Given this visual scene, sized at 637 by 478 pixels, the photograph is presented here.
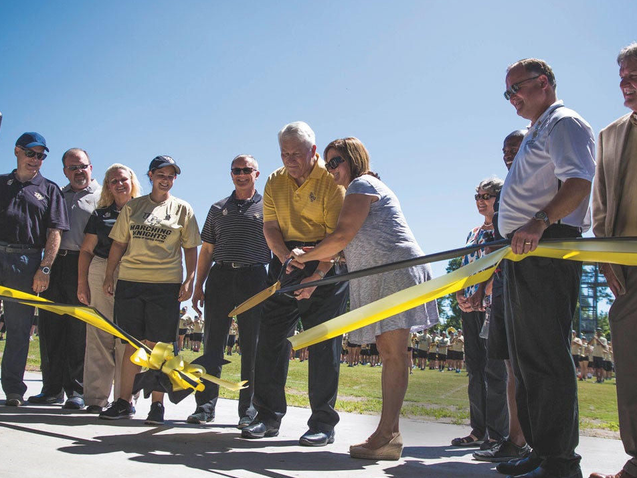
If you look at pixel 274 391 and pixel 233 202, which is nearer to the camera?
pixel 274 391

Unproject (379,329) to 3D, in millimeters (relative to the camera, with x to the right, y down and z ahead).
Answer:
(364, 548, 3516)

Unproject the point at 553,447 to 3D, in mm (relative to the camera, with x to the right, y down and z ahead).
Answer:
(1074, 957, 2701)

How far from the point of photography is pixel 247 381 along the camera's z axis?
4.66 meters

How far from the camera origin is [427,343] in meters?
33.1

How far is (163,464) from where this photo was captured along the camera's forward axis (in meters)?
2.81

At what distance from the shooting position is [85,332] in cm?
532

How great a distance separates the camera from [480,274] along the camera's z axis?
9.87ft

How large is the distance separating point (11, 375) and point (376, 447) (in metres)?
3.31

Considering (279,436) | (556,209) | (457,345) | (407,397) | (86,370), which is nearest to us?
(556,209)

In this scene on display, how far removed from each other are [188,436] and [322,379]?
1.00 meters

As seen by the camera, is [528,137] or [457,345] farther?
[457,345]

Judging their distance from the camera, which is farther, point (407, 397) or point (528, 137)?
point (407, 397)

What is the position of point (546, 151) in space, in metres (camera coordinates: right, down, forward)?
(1.12, -0.43, 2.93)

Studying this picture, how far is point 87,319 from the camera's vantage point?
13.6ft

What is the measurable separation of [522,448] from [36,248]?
4.25m

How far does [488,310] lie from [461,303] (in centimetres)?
28

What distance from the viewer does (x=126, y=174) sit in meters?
5.43

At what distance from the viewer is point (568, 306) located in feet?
9.22

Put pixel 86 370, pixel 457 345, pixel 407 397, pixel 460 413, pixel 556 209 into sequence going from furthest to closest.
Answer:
pixel 457 345
pixel 407 397
pixel 460 413
pixel 86 370
pixel 556 209

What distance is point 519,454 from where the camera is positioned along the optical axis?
3805 mm

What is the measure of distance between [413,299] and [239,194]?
2628mm

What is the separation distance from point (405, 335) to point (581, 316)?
48.9 metres
